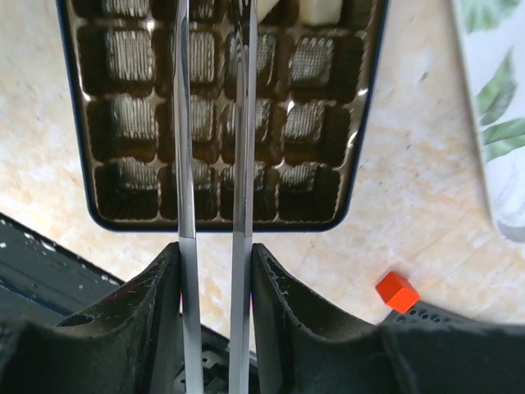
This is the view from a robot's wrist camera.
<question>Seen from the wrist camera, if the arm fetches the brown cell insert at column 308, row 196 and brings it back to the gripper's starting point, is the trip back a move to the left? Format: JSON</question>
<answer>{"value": "yes"}</answer>
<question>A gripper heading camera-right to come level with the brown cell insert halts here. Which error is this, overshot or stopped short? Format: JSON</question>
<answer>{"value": "stopped short"}</answer>
